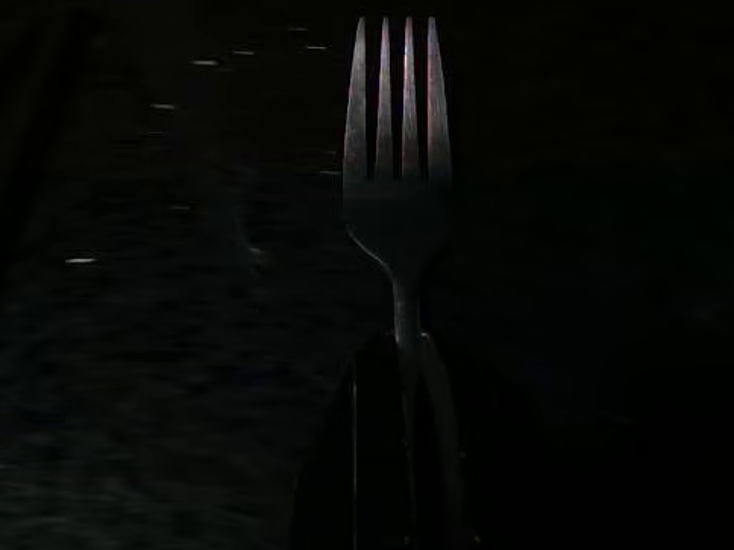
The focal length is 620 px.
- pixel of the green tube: Not in the image
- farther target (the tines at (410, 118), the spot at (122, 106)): spot at (122, 106)
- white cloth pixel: Not in frame
